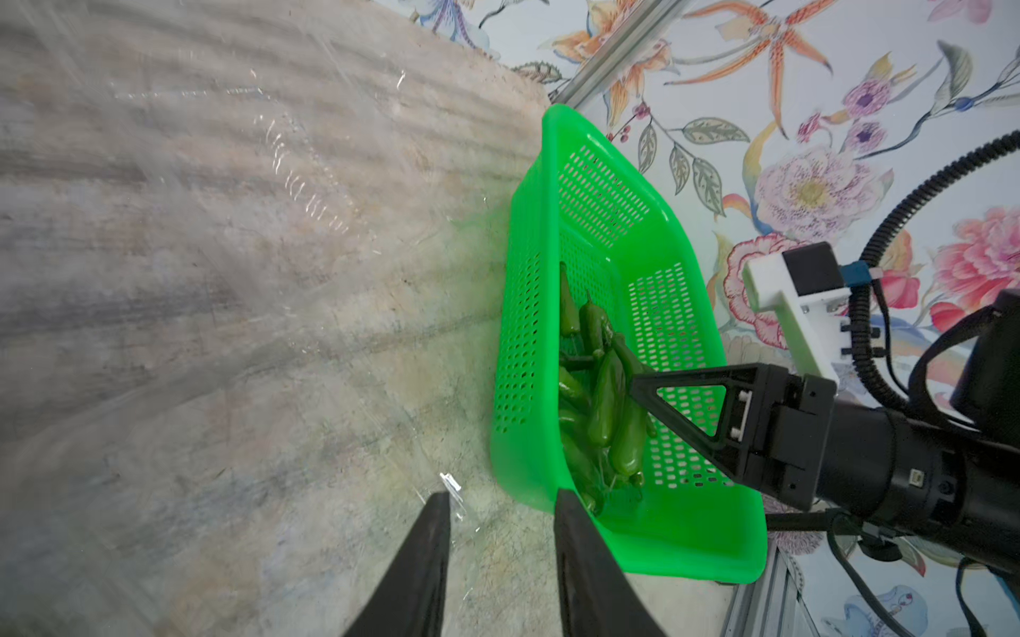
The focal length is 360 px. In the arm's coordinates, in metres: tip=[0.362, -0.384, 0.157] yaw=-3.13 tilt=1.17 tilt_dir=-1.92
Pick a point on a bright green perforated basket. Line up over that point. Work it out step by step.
Bright green perforated basket: at (589, 217)
Going straight down, the gripper lands at: (331, 532)
Gap right in the image ≈ 0.219 m
Gap up in the image ≈ 0.327 m
Image right, in the arm's axes = (cos(yaw), sin(yaw)) = (cos(-3.13), sin(-3.13)) = (-1.000, -0.012)
Image up, in the arm's axes = (-sin(yaw), cos(yaw)) = (0.012, -1.000)
Move = gap right * image right + gap up * image up = 0.219 * (-1.000, -0.012) + 0.327 * (0.012, -1.000) = (-0.215, -0.330) m
Goal = tip + move = (0.362, -0.384) + (-0.215, -0.330) = (0.147, -0.714) m
Length of the move = sqrt((-0.215)^2 + (-0.330)^2) = 0.394 m
Lined up before moving (within 0.02 m)? 0.394 >= 0.02, so no
